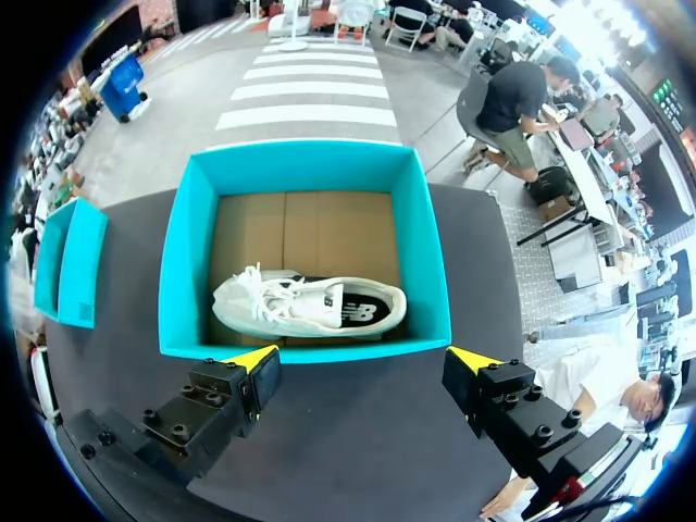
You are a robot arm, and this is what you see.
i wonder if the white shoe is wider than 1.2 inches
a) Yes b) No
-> a
